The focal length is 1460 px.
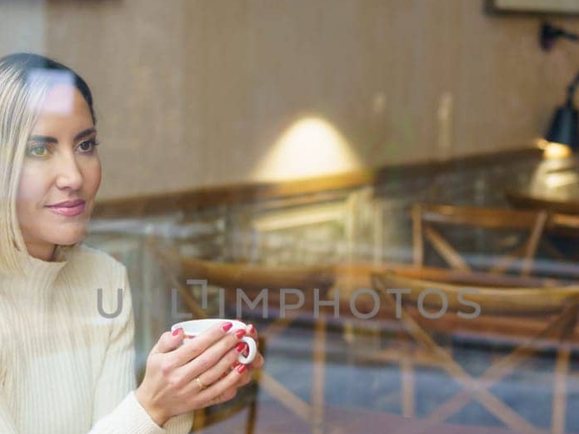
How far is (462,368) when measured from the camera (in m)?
3.38

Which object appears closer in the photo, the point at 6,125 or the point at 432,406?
the point at 6,125

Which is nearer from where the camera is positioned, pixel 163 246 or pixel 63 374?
pixel 63 374

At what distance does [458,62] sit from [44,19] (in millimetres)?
1666

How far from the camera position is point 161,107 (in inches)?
139

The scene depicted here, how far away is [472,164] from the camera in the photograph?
175 inches

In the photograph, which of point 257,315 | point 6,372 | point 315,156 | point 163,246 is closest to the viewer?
point 6,372

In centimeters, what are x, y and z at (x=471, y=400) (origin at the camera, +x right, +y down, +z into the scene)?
(45, 45, 358)

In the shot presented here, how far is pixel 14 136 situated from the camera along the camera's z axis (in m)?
1.73

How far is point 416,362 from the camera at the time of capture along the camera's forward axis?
3973 millimetres

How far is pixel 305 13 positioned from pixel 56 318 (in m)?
2.34

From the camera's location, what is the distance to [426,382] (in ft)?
13.2

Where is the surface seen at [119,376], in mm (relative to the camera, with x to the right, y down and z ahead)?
(-216, 202, 1847)

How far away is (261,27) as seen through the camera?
3.87 meters

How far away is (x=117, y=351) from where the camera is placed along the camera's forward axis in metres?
1.85

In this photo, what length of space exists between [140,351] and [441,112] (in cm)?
178

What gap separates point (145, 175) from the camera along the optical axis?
3481 millimetres

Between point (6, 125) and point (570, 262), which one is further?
point (570, 262)

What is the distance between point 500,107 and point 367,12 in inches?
22.0

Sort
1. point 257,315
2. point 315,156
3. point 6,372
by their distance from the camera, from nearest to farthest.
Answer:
point 6,372
point 257,315
point 315,156

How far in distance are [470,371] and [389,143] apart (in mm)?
1044

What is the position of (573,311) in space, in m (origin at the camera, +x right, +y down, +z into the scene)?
(0.58, 0.19, 2.97)

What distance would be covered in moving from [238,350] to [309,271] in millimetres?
1850
